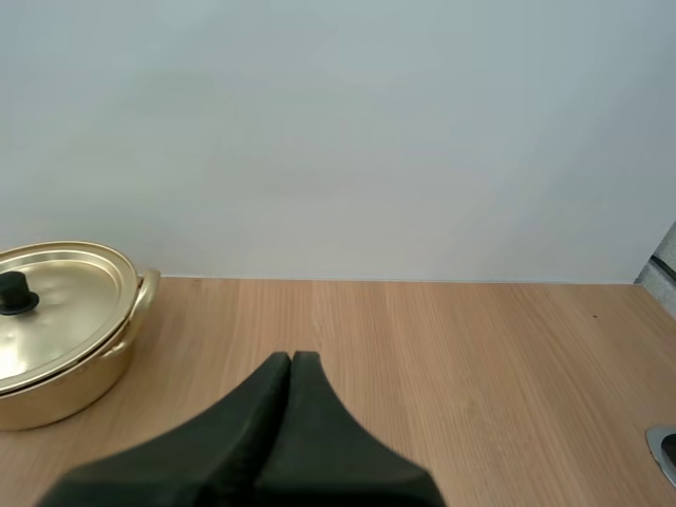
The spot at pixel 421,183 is 132 millimetres above the table.
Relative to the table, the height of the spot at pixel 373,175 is 139 millimetres.
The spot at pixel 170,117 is 187 millimetres above the table.
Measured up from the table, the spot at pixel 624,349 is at 0 millimetres.
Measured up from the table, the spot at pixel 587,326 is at 0 millimetres.
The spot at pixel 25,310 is 78 millimetres above the table.
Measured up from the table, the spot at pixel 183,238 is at 54 millimetres.
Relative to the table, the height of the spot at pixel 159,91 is 209 millimetres.
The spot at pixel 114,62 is 230 millimetres above the table.
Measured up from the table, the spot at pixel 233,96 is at 208 millimetres.
